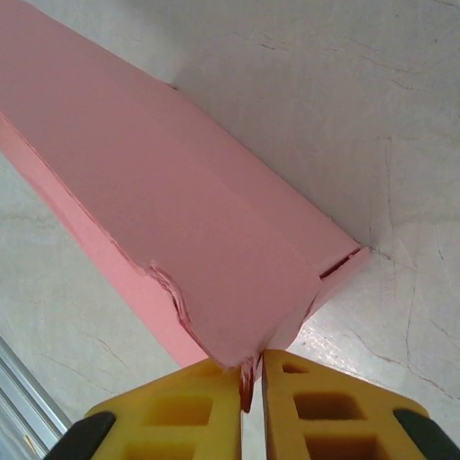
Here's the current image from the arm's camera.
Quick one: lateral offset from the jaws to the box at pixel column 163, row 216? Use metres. 0.020 m left.
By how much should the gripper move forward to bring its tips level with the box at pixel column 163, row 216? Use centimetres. 0.8 cm.
